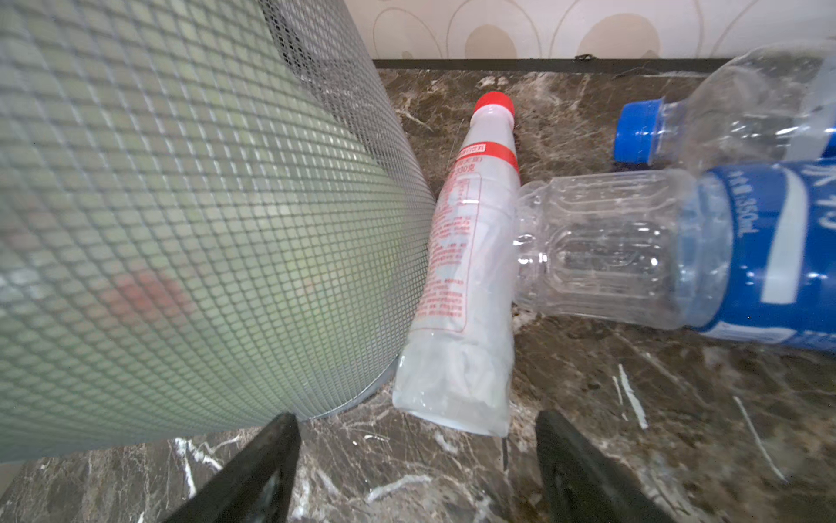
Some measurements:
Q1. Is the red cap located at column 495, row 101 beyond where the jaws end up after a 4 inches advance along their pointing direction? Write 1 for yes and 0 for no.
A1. 1

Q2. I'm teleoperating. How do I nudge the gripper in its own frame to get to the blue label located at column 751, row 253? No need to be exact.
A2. right by 4 inches; up by 2 inches; forward by 1 inch

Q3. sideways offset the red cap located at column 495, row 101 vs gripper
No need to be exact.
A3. right by 2 inches

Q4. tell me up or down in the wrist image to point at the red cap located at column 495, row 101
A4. up

